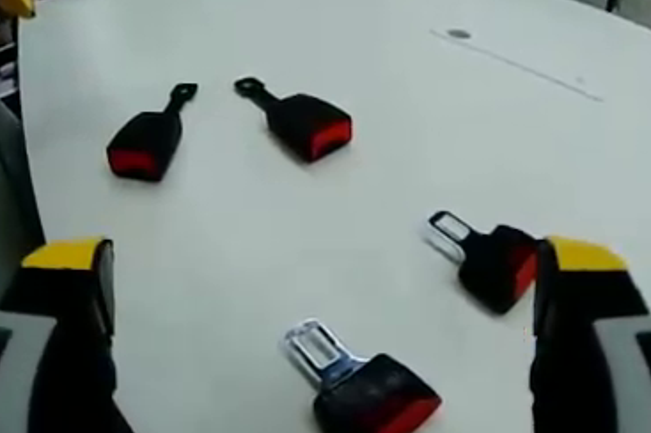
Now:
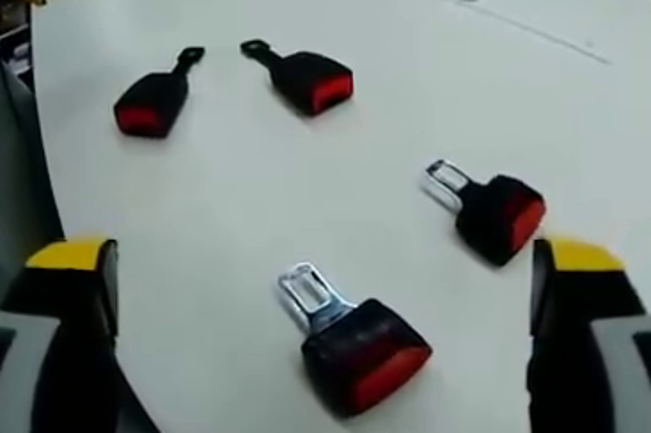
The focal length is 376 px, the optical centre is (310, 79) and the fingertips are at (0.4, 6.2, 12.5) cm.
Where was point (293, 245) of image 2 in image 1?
[298, 300]
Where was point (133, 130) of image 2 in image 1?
[127, 173]
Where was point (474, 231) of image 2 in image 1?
[477, 281]
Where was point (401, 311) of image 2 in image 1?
[410, 365]
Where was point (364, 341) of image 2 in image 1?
[376, 395]
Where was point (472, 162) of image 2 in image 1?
[472, 208]
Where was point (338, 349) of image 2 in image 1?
[350, 403]
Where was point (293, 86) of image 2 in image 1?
[290, 129]
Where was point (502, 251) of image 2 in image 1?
[505, 300]
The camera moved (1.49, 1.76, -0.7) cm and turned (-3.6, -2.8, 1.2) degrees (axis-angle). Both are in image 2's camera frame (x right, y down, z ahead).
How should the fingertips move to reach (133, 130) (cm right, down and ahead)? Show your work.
Match in image 1: (127, 173)
Lens distortion: too large to triangulate
Depth ≈ 29.7 cm
Right of the camera ≈ -15.2 cm
Down from the camera ≈ 4.4 cm
From the fingertips = (right, down, depth) - fingertips = (-15.2, 4.4, 29.7) - (0.4, 6.2, 12.5) = (-15.6, -1.8, 17.2) cm
Between the fingers? no
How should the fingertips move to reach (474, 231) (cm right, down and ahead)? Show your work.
Match in image 1: (477, 281)
Lens distortion: too large to triangulate
Depth ≈ 19.7 cm
Right of the camera ≈ 9.9 cm
Down from the camera ≈ 9.1 cm
From the fingertips = (right, down, depth) - fingertips = (9.9, 9.1, 19.7) - (0.4, 6.2, 12.5) = (9.5, 2.9, 7.2) cm
Between the fingers? no
